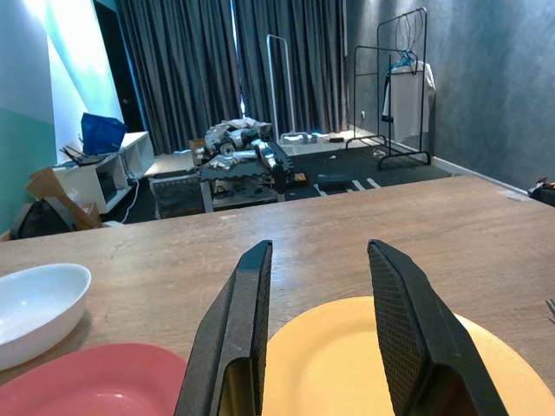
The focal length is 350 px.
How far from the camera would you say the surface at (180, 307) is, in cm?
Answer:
40.3 centimeters
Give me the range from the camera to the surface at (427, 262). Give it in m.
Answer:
0.442 meters
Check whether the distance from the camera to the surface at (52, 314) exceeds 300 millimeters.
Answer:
yep
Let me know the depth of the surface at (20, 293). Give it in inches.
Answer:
16.3 inches
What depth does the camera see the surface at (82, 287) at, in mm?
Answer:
395 millimeters
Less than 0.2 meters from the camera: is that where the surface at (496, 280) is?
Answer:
nope
